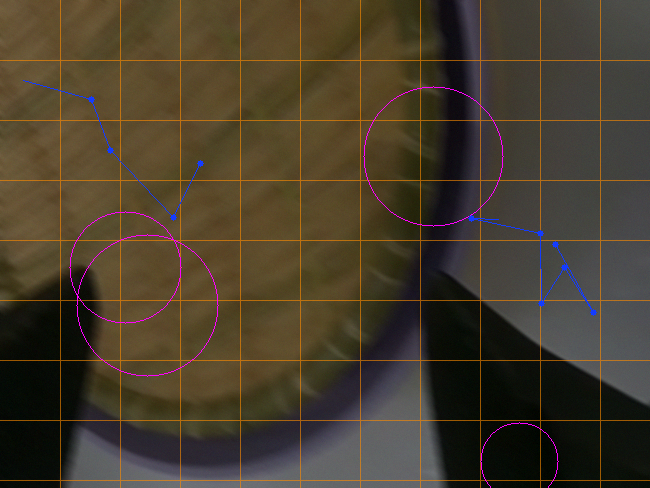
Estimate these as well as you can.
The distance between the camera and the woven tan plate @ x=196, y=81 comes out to 22.5 centimeters.
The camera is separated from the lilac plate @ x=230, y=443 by 22.3 centimeters.
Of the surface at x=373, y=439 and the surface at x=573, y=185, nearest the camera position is the surface at x=573, y=185.
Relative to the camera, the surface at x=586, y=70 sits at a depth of 20.1 centimeters.
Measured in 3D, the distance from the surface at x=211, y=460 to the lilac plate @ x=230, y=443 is 0.8 centimeters.
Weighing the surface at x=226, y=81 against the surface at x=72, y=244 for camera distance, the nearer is the surface at x=226, y=81.
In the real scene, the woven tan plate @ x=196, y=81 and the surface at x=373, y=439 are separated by 11.5 centimeters, point to point.
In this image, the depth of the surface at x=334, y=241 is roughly 20.0 centimeters.
